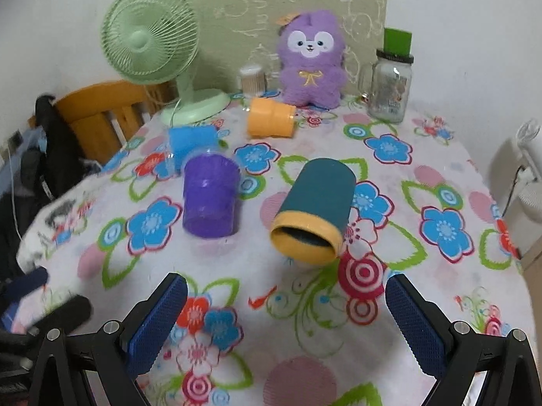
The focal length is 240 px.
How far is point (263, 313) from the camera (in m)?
0.200
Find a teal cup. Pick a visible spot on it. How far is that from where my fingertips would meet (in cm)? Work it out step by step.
Where the fingertips would meet: at (287, 273), depth ≈ 12.9 cm
Teal cup: at (313, 210), depth ≈ 20.3 cm
Forward = object depth − fingertip depth = 20.3 − 12.9 = 7.4 cm
Right of the fingertips ≈ 2.2 cm
Down from the fingertips ≈ -3.4 cm
Total distance = √(forward² + right² + down²) = √(7.4² + 2.2² + (-3.4)²) = 8.4 cm
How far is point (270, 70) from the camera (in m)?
0.520
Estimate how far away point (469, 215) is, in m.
0.260
